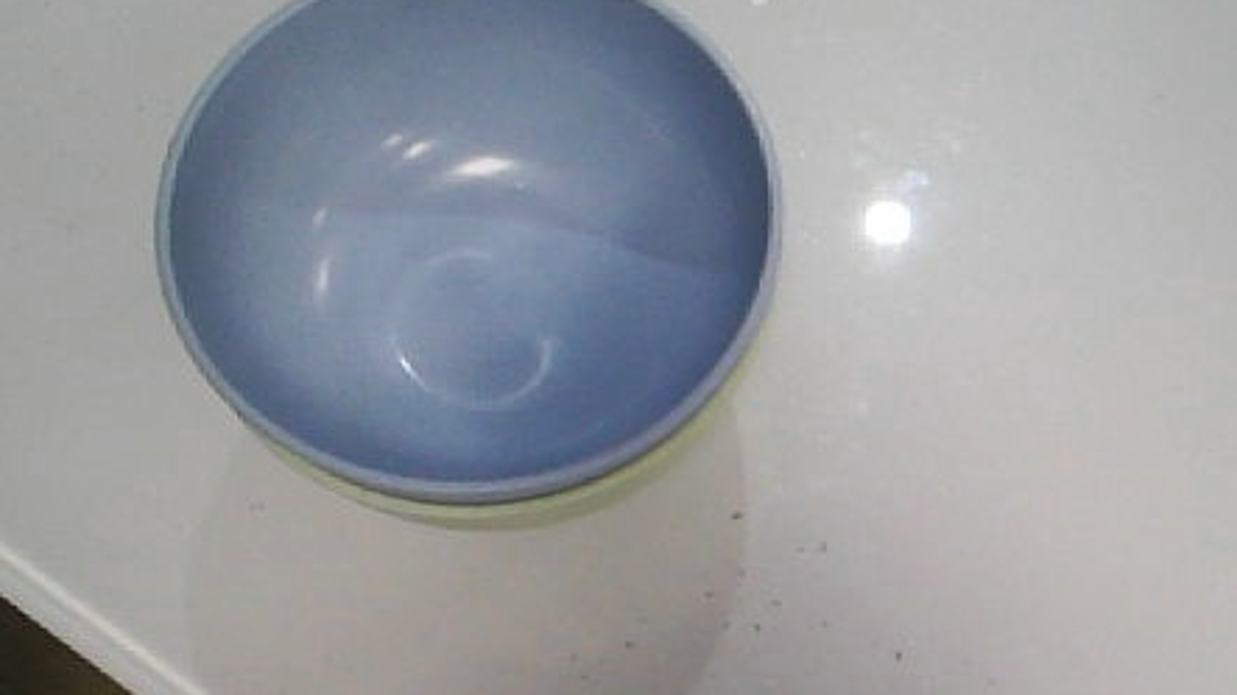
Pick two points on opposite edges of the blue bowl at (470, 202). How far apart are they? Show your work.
True size ≈ 13.3 cm
Edges: (157, 228), (774, 228)
Size in pixels = 774 - 157 = 617 px
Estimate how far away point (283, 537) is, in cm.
35.0
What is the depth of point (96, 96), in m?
0.402
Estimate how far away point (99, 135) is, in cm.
39.7
